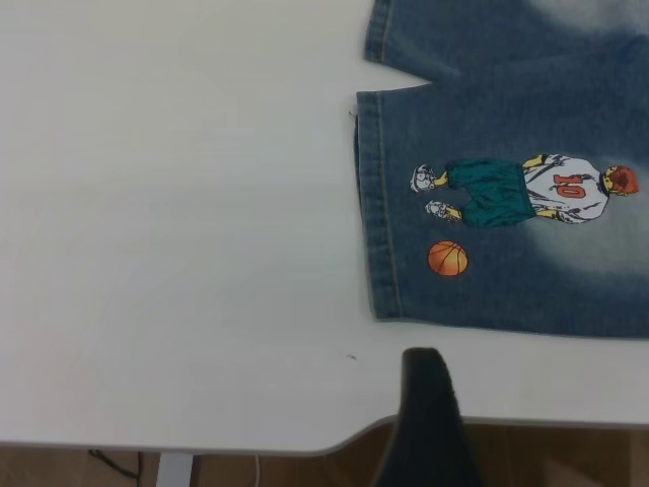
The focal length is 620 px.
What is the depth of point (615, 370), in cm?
40.0
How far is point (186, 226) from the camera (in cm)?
47.0
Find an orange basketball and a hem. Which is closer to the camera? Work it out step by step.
Orange basketball: pixel (447, 258), depth ≈ 43.5 cm
Hem: pixel (370, 159), depth ≈ 48.3 cm
Comparison: 43.5 < 48.3
Answer: orange basketball
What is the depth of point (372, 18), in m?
0.542
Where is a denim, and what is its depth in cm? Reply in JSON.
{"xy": [528, 85], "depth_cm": 48.2}
